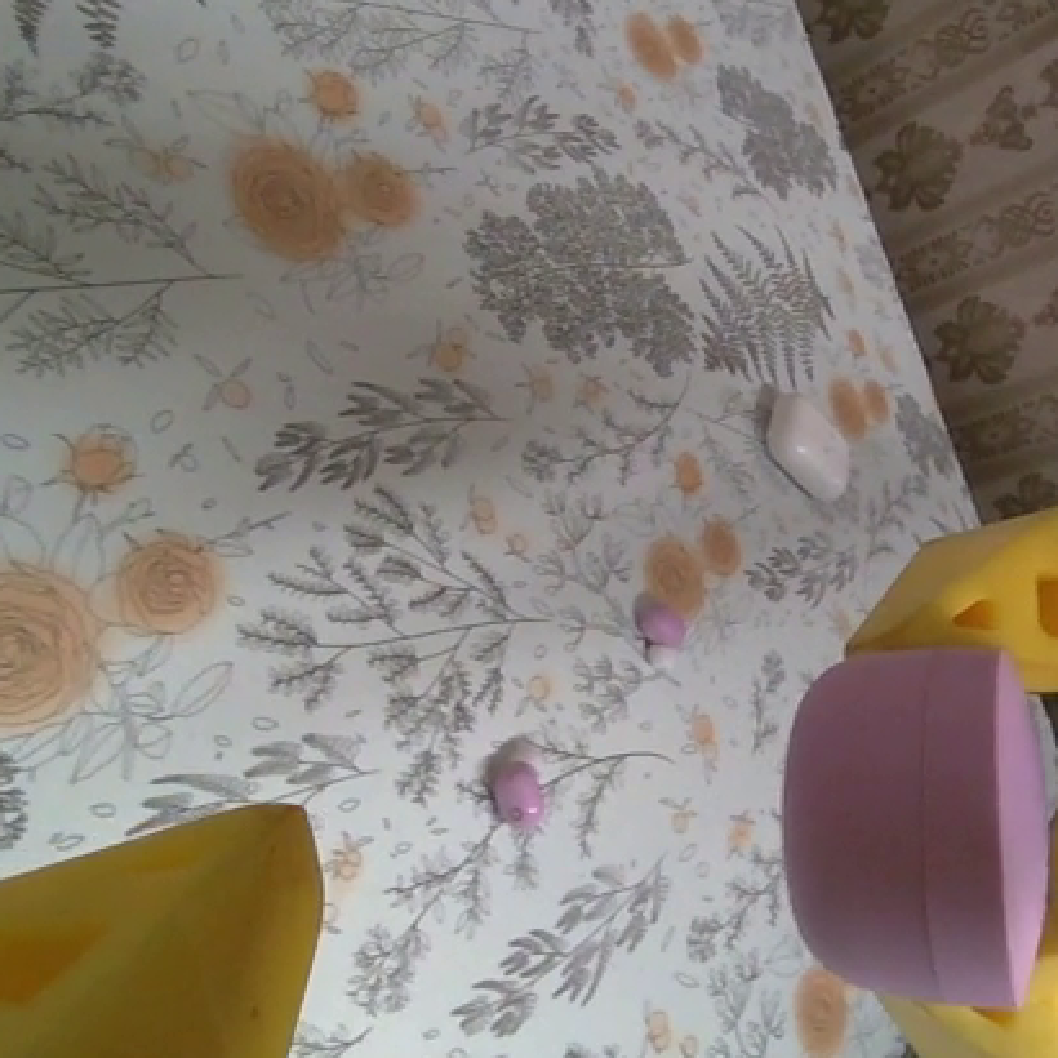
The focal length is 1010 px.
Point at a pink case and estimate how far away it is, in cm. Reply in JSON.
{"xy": [912, 772], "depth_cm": 11.6}
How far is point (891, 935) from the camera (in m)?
0.114
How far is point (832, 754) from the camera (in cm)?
12.0
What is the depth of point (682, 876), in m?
0.403
